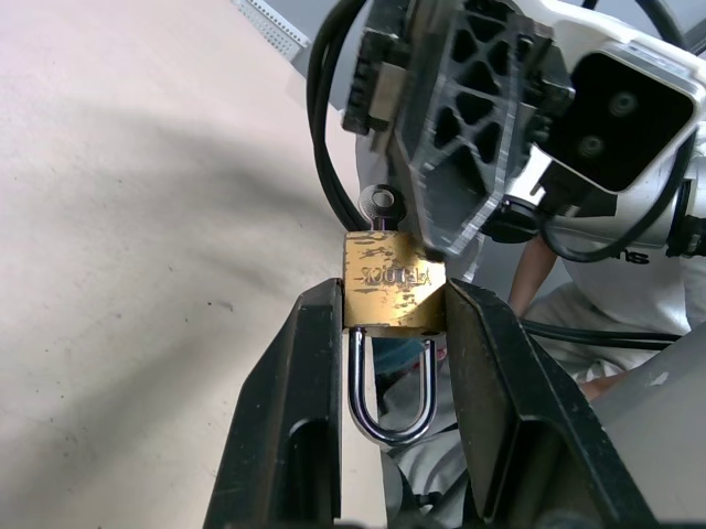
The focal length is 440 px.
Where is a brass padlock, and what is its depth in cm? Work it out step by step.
Position in the image: (393, 292)
Edges: (394, 231), (394, 336)
Apparent size = 336 - 231 = 105 px
Physical size ≈ 2.4 cm
Depth = focal length × physical size / apparent size = 440 × 2.4 / 105 = 10.1 cm
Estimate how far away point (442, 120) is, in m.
0.09
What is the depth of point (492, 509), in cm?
6.8
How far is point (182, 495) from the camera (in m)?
0.14
